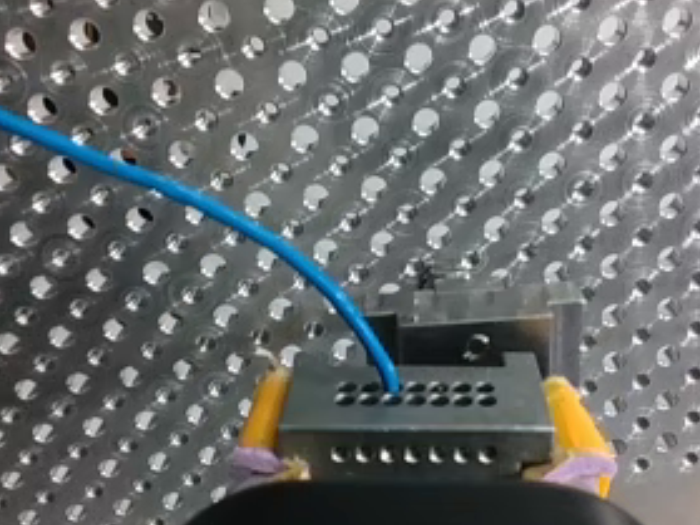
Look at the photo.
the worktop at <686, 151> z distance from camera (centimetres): 24.2
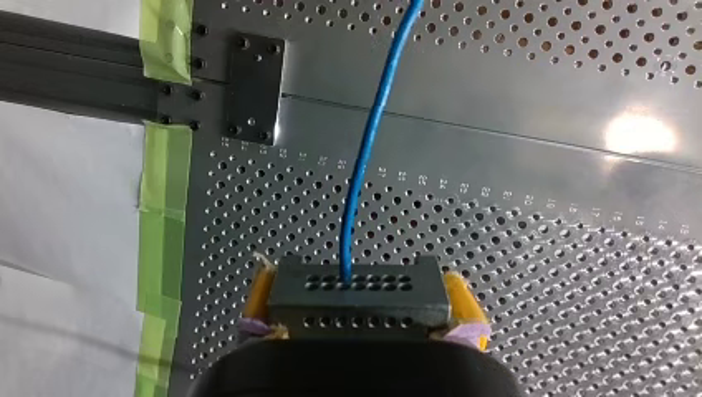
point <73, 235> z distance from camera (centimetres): 55.5
